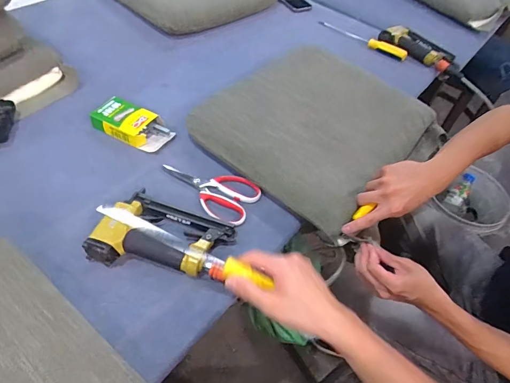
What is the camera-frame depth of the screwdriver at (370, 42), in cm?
114.3
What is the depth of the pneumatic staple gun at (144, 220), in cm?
56.2
